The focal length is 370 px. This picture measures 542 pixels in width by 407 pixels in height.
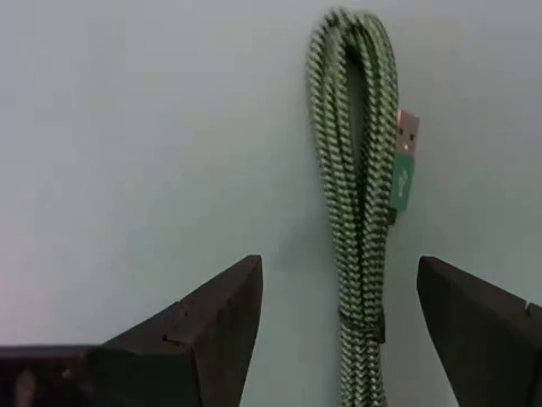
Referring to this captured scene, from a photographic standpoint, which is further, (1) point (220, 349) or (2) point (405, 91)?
(2) point (405, 91)

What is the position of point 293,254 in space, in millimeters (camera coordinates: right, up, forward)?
(8, -17, 121)

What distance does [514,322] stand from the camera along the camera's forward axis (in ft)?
0.201

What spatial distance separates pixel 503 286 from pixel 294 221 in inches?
3.12

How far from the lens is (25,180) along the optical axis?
119 millimetres

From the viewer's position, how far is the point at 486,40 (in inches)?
4.44

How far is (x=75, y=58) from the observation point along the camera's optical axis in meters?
0.115

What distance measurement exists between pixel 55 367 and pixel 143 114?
0.092 m

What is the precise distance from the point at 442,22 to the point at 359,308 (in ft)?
0.315

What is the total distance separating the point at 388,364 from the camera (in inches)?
4.93

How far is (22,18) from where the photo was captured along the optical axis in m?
0.113

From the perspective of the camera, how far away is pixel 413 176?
11.8cm

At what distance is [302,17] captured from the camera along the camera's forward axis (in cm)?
11.3

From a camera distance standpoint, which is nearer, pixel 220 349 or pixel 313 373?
pixel 220 349

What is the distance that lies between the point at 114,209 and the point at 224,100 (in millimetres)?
48

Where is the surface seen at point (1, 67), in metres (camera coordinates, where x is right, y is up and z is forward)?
(-0.078, 0.040, 0.115)

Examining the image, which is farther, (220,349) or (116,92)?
(116,92)
